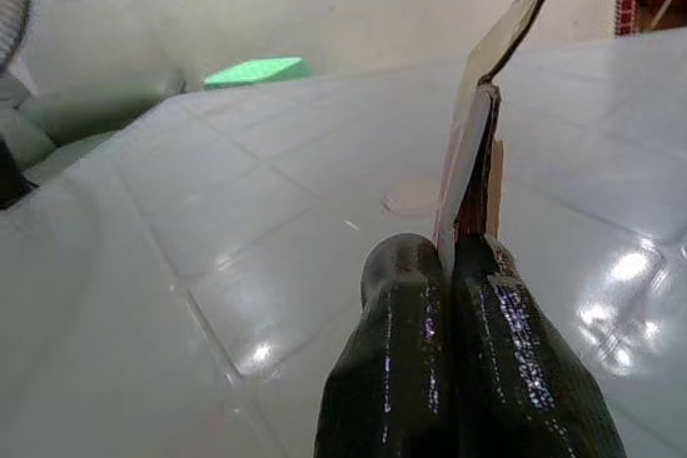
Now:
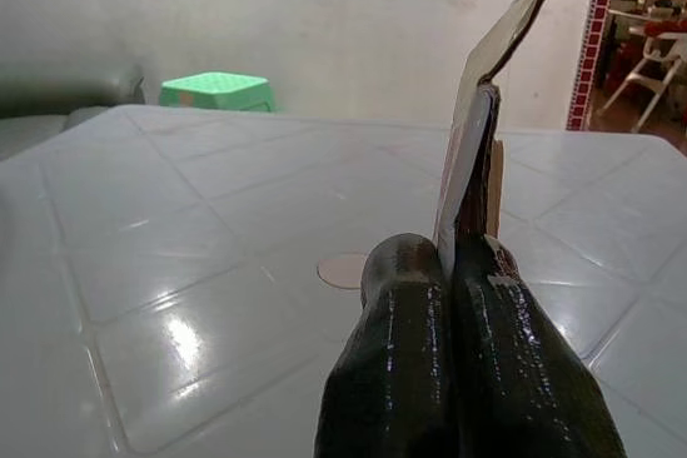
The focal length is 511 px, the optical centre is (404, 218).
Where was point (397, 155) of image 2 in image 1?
[443, 91]
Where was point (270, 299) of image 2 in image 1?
[344, 234]
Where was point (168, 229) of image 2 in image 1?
[235, 191]
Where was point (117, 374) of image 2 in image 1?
[213, 316]
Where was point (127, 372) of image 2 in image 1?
[222, 313]
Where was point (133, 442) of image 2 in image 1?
[240, 368]
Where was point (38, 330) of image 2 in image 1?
[136, 291]
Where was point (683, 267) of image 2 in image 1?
out of view
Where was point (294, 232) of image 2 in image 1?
[355, 173]
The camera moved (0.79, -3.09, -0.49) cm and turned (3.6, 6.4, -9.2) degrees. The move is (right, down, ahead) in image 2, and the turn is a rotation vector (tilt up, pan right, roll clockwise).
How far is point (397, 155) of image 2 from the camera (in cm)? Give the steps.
Match in image 1: (443, 91)
Lens distortion: small
Corrected for the turn = (443, 91) rotated by (-3.6, -6.4, 9.2) degrees = (403, 128)
Disparity in y = 128 - 155 = -27 px
Pixels from centre = 128 - 218 = -90 px
Depth = (focal length * move down - pixels from centre * move ahead) / disparity = (511 * (-3.09) - (-90) * (-0.49)) / (-27) = (-1578.99 - 44.1) / (-27) = -1623.09 / (-27) = 60.1 cm
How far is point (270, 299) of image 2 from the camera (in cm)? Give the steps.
Match in image 1: (344, 234)
Lens distortion: small
Corrected for the turn = (344, 234) rotated by (-3.6, -6.4, 9.2) degrees = (281, 252)
Disparity in y = 252 - 299 = -47 px
Pixels from centre = 252 - 218 = 34 px
Depth = (focal length * move down - pixels from centre * move ahead) / disparity = (511 * (-3.09) - 34 * (-0.49)) / (-47) = (-1578.99 - (-16.66)) / (-47) = -1562.33 / (-47) = 33.2 cm
